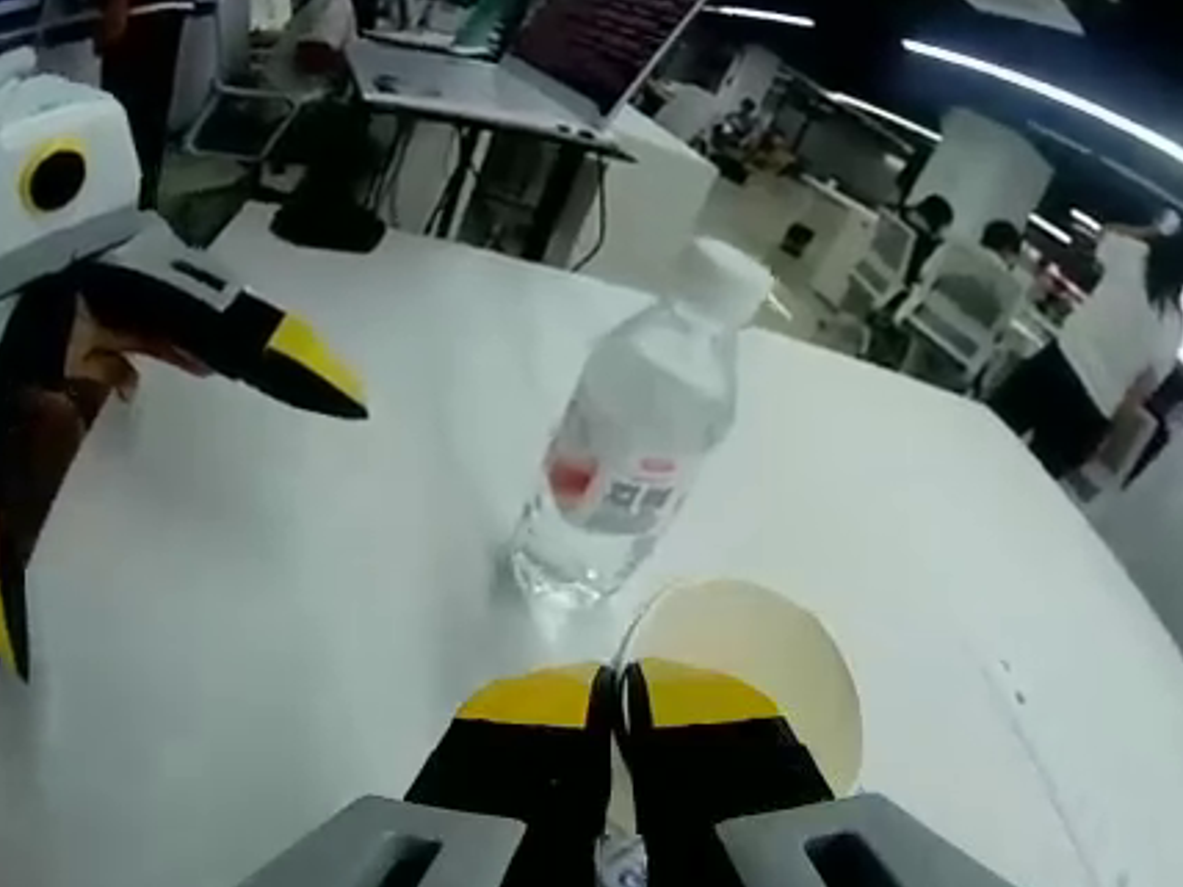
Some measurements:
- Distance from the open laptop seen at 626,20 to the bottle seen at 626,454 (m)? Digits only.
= 0.55
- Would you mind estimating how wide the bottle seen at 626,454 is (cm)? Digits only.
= 6
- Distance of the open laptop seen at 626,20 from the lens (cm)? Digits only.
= 54
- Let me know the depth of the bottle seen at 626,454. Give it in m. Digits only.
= 0.21
